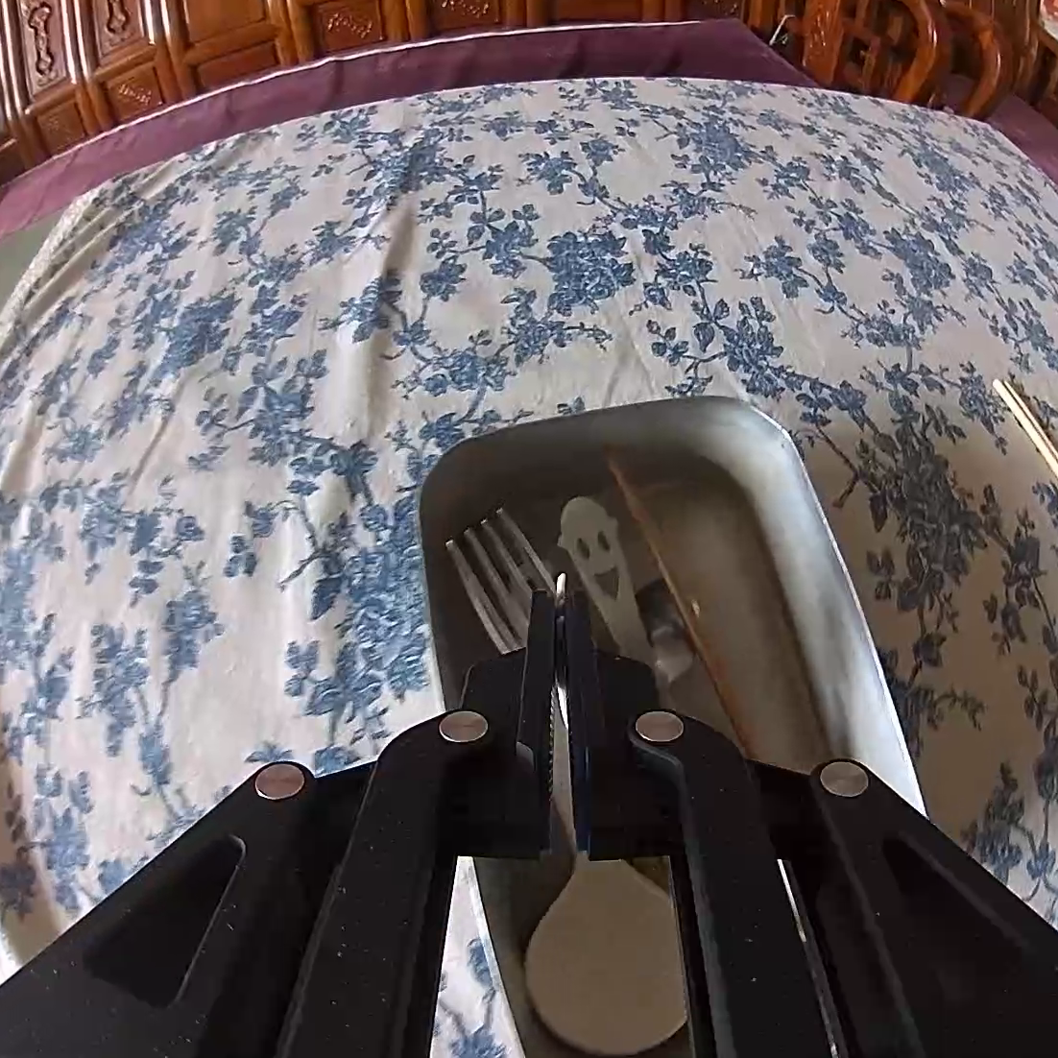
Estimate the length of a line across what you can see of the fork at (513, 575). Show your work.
Actual size ≈ 2.5 cm
Edge pixels: (470, 602), (540, 560)
Apparent size = √((540 - 470)² + (602 - 560)²) = 82 px
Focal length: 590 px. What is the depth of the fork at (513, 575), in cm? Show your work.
Depth = focal length · actual size / apparent size = 590 · 2.5 / 82 = 18.0 cm
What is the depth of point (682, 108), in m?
0.432
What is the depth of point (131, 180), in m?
0.412
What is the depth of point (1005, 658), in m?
0.191
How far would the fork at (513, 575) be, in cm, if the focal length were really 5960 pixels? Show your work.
Depth = focal length · actual size / apparent size = 5960 · 2.5 / 82 = 181.7 cm
